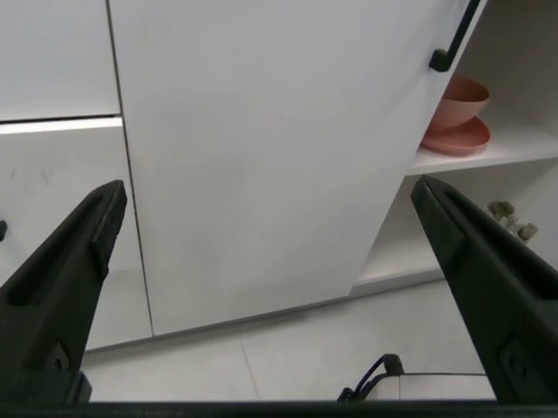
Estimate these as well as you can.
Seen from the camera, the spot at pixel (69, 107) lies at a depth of 34 centimeters.
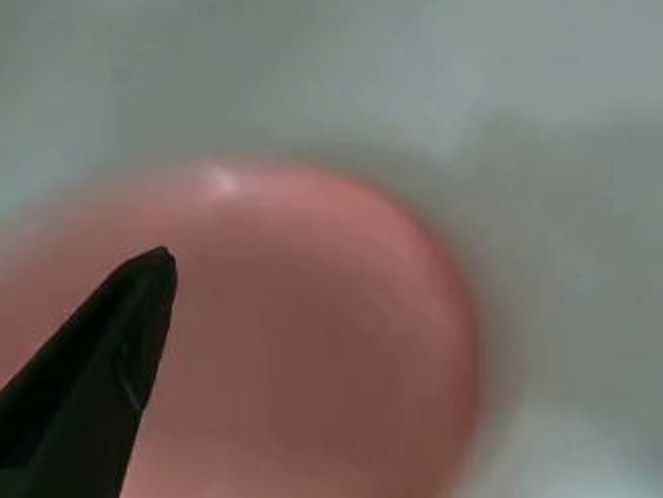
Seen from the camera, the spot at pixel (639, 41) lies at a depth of 18 centimeters.
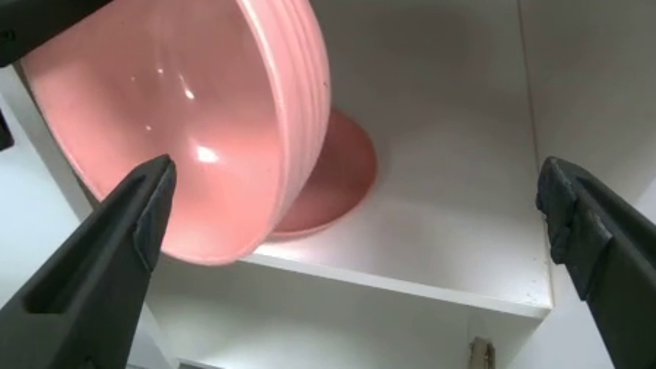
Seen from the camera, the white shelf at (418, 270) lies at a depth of 36 centimeters.
